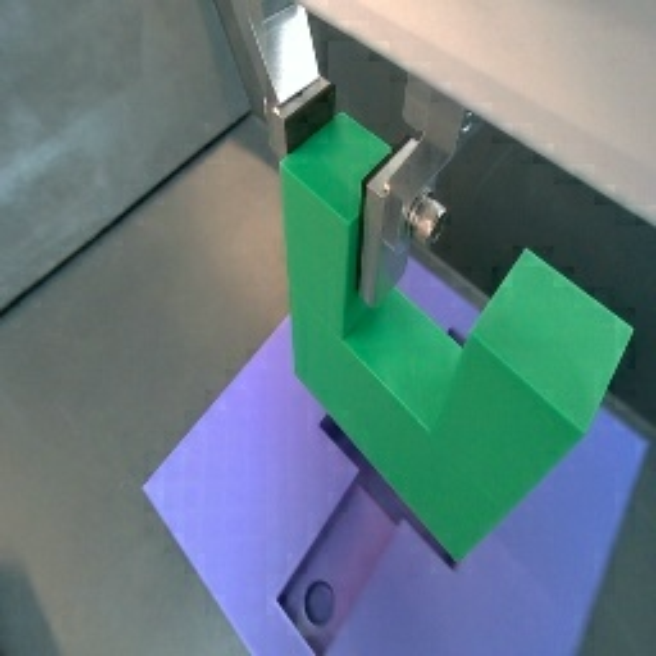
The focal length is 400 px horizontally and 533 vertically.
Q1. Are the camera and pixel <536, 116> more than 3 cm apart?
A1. Yes

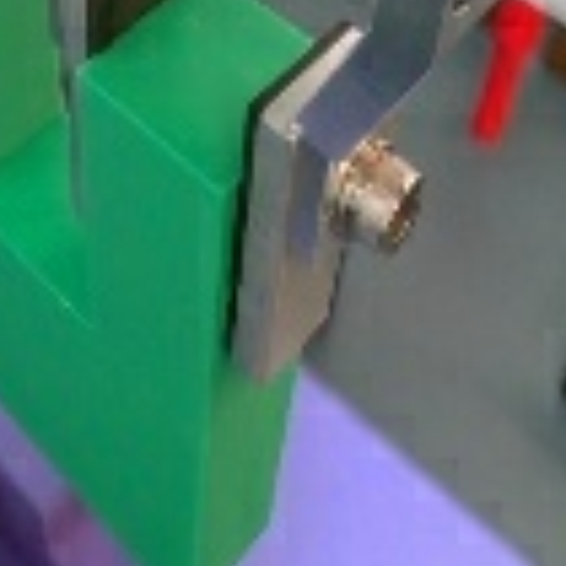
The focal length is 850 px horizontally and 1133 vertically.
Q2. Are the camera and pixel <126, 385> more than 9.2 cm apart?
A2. Yes

